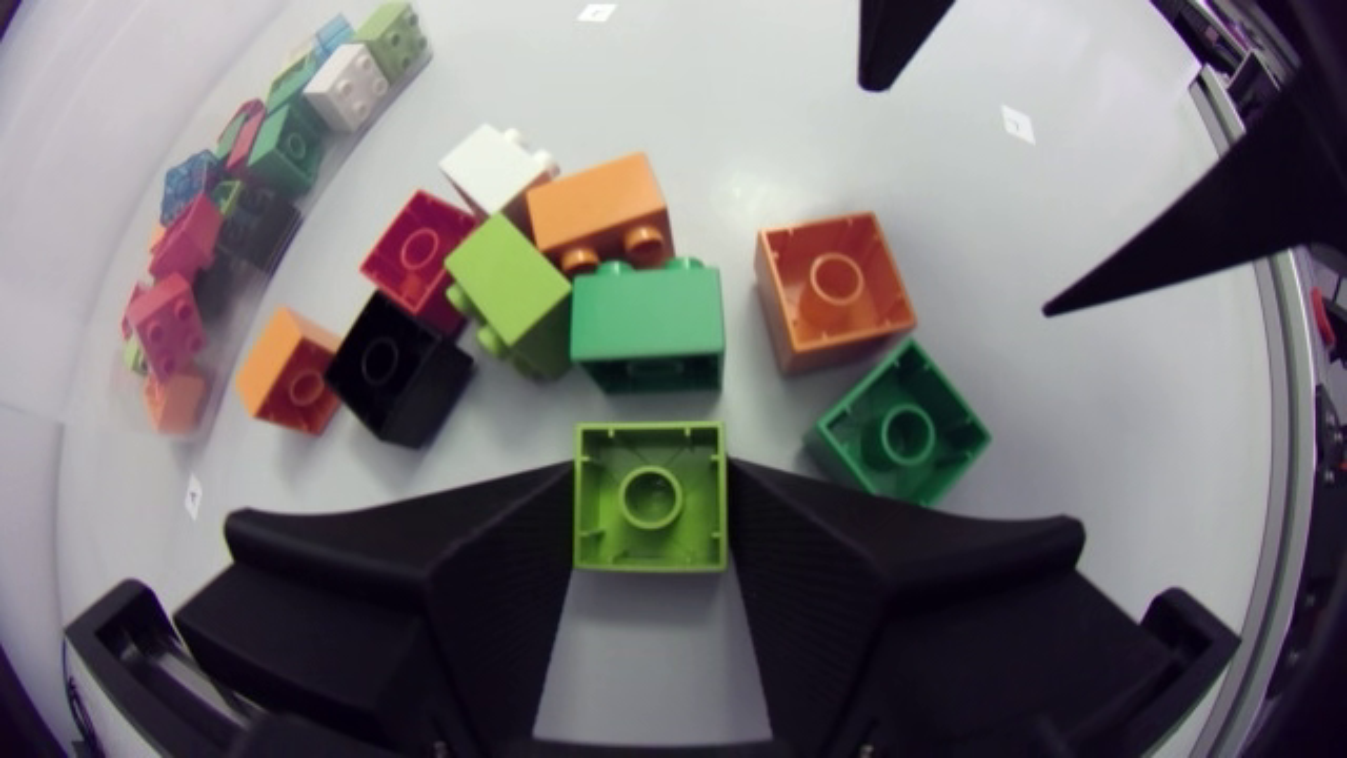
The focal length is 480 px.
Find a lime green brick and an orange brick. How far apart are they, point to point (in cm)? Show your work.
Lime green brick: pixel (512, 293), depth ≈ 10.4 cm
Orange brick: pixel (596, 209), depth ≈ 10.8 cm
Offset in the image plane ≈ 2.7 cm
Depth offset = 10.8 − 10.4 = 0.4 cm
Straight-line distance = √(offset in the image plane² + depth offset²) = √(2.7² + 0.4²) = 2.7 cm
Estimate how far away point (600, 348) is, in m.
0.097
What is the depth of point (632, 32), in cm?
17.7
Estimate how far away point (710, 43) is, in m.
0.169
